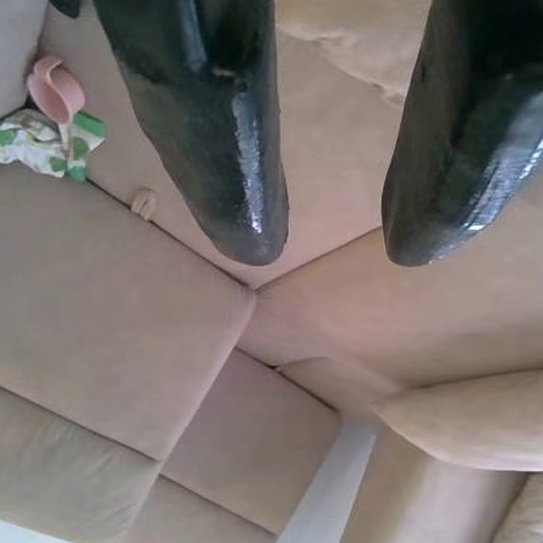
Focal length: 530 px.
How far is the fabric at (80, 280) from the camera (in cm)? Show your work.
Physical size: about 39.9 cm
Opposite edges: (25, 396), (117, 205)
Size in pixels = sqrt((117 - 25)^2 + (396 - 205)^2) = 212 px
Distance from the camera = focal length * physical size / size in pixels = 530 * 39.9 / 212 = 99.8 cm
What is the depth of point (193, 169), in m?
0.067
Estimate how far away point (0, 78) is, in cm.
70.4
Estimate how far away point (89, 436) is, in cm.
102.2
